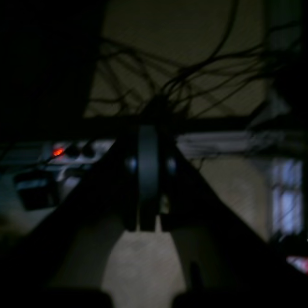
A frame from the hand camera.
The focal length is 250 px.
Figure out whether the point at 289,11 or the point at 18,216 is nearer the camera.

The point at 289,11.

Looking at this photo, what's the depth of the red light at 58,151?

21.6 in.

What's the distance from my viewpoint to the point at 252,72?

20.4 in.

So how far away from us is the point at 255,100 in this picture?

20.7 in.

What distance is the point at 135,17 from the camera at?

21.9 in.

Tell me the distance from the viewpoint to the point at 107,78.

22.8 in.

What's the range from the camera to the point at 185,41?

21.3 in.

